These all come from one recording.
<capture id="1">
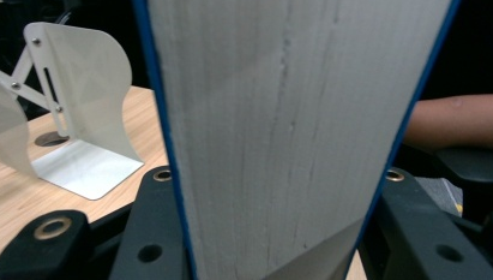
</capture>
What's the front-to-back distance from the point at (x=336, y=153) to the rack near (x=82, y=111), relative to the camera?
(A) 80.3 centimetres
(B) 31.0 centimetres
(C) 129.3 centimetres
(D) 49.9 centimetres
B
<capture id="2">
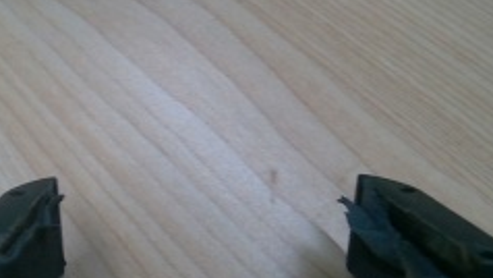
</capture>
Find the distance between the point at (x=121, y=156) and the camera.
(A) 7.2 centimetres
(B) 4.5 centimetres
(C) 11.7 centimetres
C
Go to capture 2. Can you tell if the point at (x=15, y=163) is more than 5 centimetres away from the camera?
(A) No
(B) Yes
B
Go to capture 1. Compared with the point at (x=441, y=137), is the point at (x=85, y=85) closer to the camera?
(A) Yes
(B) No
A
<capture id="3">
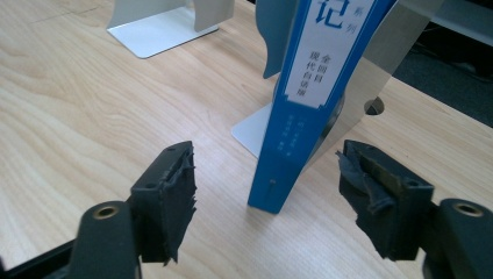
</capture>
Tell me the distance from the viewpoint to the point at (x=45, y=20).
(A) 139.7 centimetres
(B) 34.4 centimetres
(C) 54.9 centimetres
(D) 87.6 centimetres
B
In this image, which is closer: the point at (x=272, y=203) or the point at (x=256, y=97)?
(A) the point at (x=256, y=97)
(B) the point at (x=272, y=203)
B
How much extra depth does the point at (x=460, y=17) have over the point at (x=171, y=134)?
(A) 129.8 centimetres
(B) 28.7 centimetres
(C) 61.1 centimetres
A
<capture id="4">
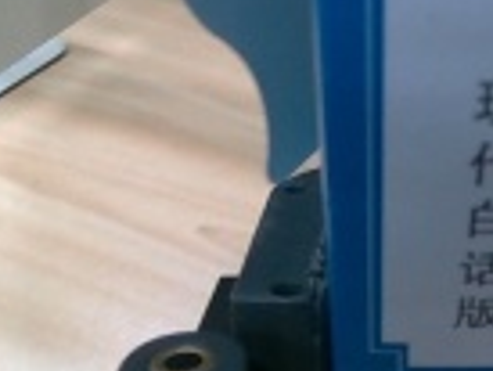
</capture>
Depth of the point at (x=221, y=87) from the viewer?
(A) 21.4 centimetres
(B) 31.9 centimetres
B
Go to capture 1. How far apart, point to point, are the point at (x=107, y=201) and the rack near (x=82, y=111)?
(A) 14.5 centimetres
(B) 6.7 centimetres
A
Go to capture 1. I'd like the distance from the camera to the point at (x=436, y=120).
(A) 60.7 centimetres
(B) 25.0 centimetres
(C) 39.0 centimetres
C
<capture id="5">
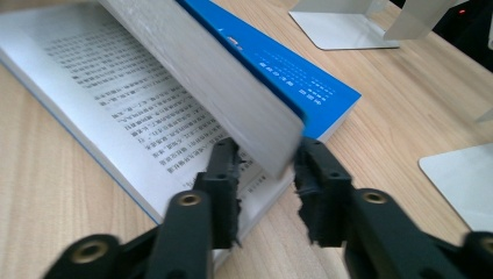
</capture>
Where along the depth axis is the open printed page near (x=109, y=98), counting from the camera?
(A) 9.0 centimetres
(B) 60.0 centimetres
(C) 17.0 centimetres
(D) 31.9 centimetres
C
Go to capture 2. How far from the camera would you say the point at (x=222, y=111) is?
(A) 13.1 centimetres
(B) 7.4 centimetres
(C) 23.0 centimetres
A
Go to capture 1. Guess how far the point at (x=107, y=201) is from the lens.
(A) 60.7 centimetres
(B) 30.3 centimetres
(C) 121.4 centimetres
B
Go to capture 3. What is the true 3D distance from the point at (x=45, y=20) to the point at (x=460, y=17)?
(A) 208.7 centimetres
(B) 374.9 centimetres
A
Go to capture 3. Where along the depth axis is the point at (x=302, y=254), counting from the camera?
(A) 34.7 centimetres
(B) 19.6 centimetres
B
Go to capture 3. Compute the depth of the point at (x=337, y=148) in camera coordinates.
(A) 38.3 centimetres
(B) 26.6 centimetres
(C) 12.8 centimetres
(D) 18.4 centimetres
B
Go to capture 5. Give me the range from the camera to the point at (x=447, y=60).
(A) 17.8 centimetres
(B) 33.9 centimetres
B
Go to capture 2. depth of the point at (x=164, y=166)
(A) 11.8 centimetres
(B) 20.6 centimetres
A
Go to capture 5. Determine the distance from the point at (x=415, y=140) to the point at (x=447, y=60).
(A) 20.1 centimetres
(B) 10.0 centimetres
A
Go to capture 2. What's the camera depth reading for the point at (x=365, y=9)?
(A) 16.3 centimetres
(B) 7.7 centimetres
A
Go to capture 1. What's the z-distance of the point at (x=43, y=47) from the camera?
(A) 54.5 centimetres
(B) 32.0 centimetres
B
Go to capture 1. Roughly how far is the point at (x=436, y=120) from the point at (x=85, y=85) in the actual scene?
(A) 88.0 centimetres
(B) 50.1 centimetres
B
